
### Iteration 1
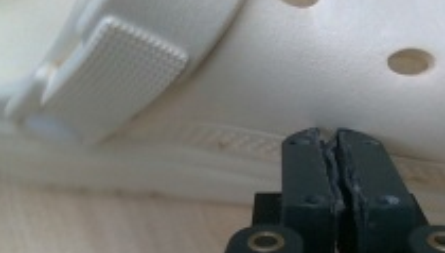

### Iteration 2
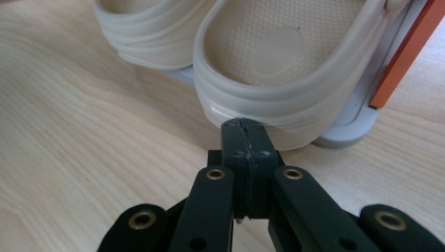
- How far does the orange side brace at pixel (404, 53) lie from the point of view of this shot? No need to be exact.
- 116mm
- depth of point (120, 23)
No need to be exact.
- 139mm
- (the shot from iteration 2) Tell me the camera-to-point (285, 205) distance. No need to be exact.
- 64mm
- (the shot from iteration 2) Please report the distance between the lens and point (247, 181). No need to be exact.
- 80mm
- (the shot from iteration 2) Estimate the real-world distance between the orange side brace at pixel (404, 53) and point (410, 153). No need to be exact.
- 59mm
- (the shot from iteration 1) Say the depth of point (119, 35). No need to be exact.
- 103mm
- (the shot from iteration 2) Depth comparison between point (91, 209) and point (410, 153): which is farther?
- Point (91, 209)
